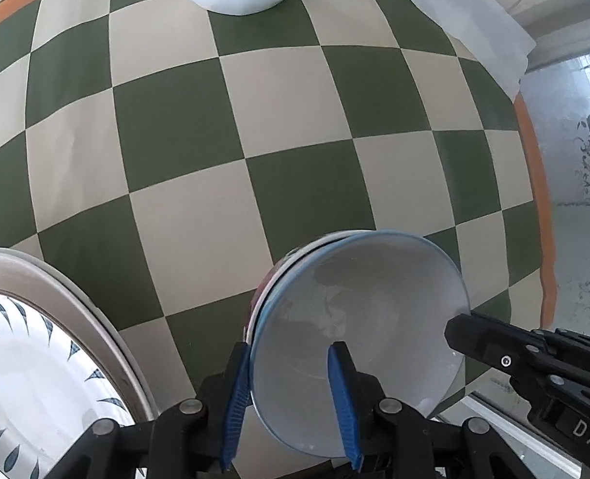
What distance separates the point at column 385, row 314 from the camera?
Answer: 15.3cm.
The point at column 428, row 205 is further than the point at column 225, row 119 by how much?
Answer: 3.7cm.
The point at column 52, row 414 or the point at column 454, row 117: which one is nearer the camera?
Answer: The point at column 52, row 414.
How far does the point at column 499, row 229 lie from the point of view of this shot?
Answer: 22.8cm.
Find the depth of the point at column 451, row 340.
Answer: 12.5cm.
Calculate the distance from the point at column 428, row 205 to the point at column 385, row 314.
Answer: 9.8cm.
